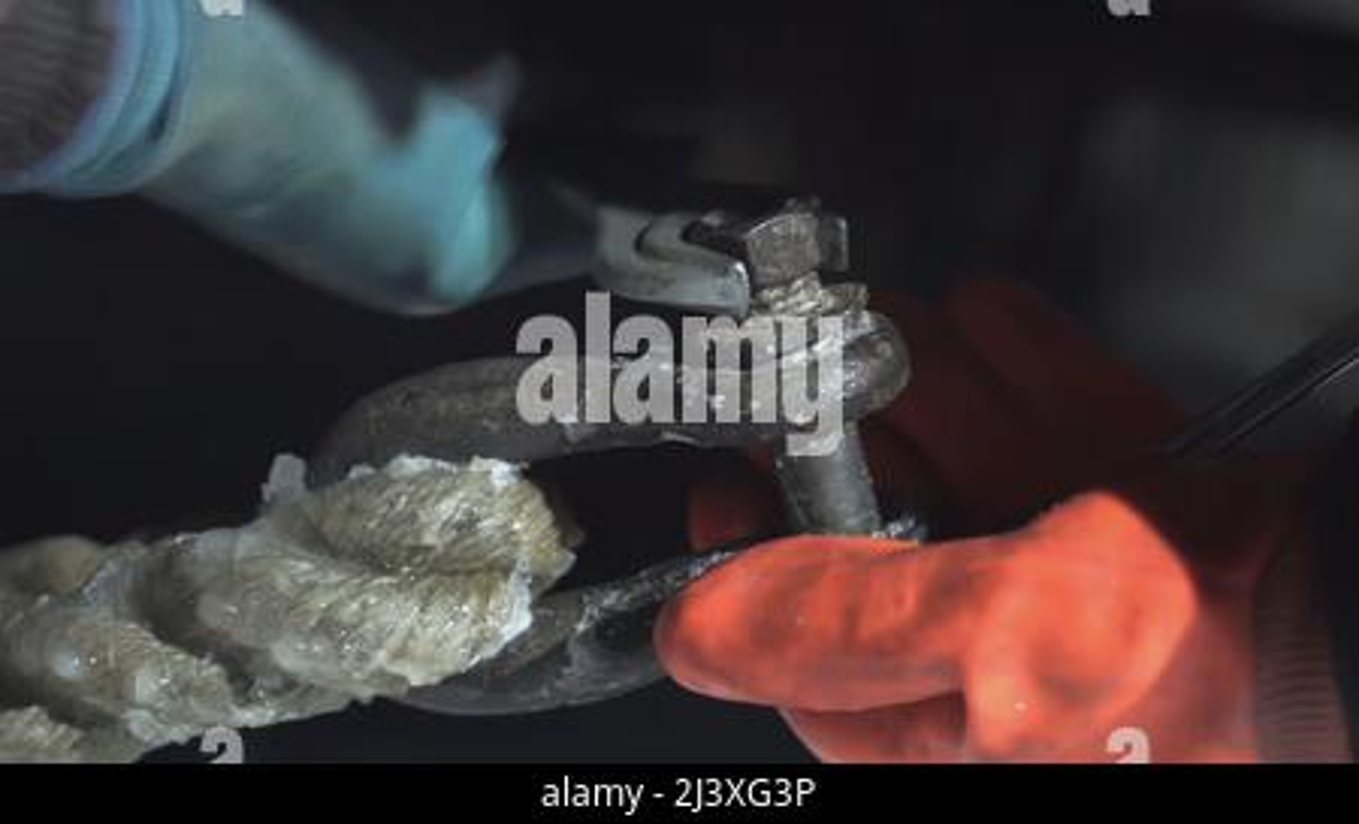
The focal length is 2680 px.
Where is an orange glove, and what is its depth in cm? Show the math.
Position in the image: (1037, 596)
Endpoints: (681, 596), (1315, 596)
Apparent span = 1315 - 681 = 634 px
True span ≈ 14.0 cm
Distance = focal length * true span / apparent span = 2680 * 14.0 / 634 = 59.2 cm
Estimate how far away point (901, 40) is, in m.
0.724
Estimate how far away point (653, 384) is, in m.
0.615
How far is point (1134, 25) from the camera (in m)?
0.716
